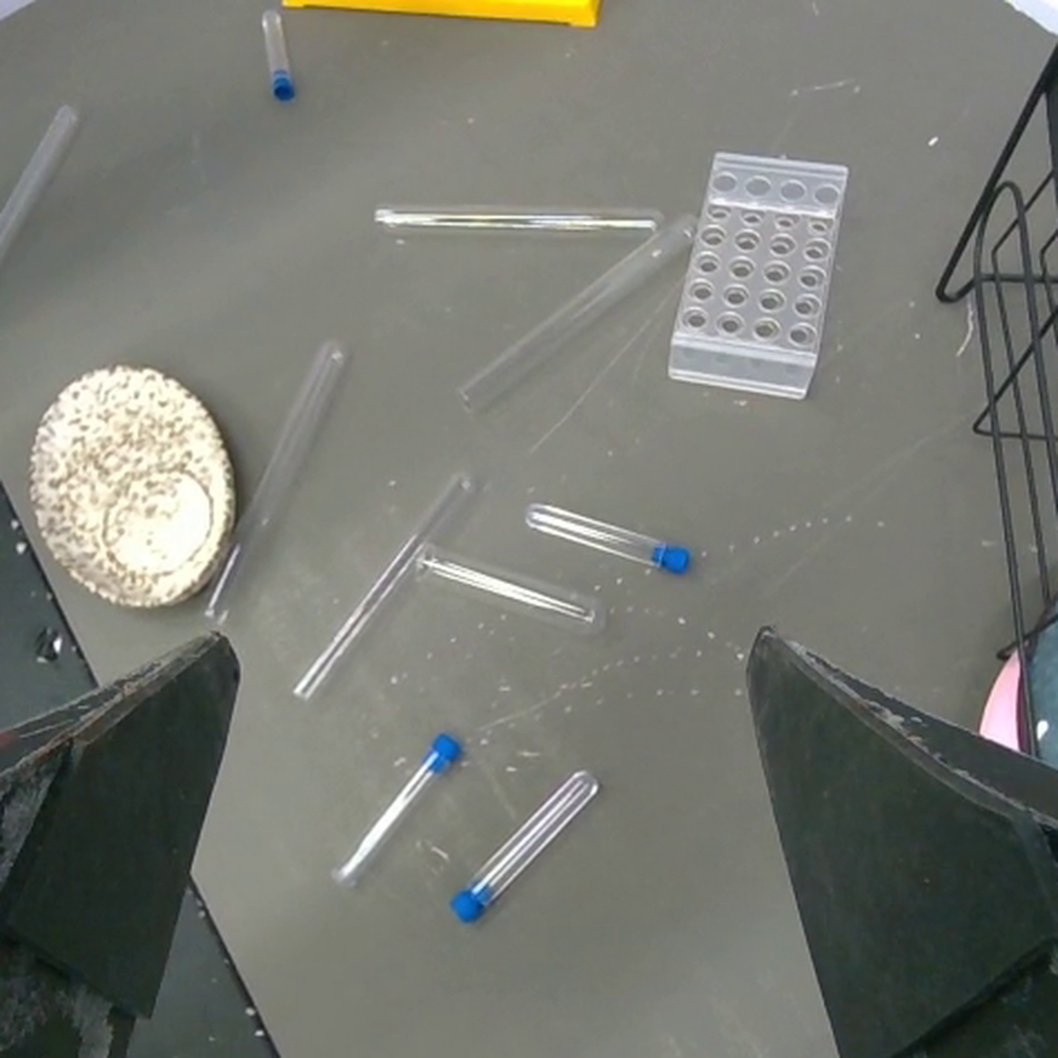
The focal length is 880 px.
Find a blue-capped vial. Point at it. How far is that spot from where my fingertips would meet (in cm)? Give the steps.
Where the fingertips would meet: at (490, 660), depth ≈ 14.9 cm
Blue-capped vial: at (589, 533), depth ≈ 46.4 cm
Forward = object depth - fingertip depth = 46.4 - 14.9 = 31.5 cm
Right of the fingertips ≈ 4.5 cm
Down from the fingertips ≈ -2.5 cm
Distance = sqrt(forward^2 + right^2 + down^2) = sqrt(31.5^2 + 4.5^2 + (-2.5)^2) = 31.9 cm
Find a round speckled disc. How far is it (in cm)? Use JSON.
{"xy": [134, 484], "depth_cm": 50.3}
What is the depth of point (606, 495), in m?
0.470
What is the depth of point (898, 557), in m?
0.439
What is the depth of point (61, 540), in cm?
49.0
